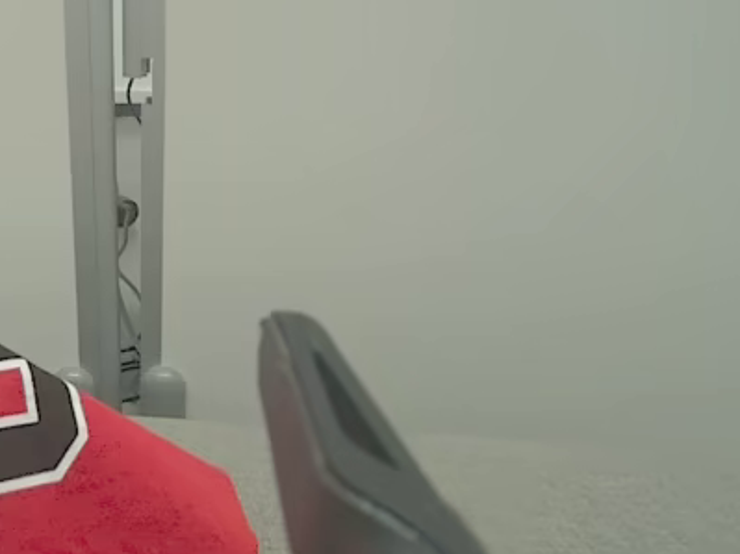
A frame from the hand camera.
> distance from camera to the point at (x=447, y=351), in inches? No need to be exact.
I'd say 31 in.
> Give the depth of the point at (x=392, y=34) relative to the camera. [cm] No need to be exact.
69 cm.
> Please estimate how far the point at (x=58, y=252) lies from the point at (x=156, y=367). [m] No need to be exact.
I get 0.13 m.
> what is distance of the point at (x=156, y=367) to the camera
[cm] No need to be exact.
Roughly 77 cm from the viewpoint.
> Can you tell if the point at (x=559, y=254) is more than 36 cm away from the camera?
Yes
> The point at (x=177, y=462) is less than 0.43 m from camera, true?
Yes
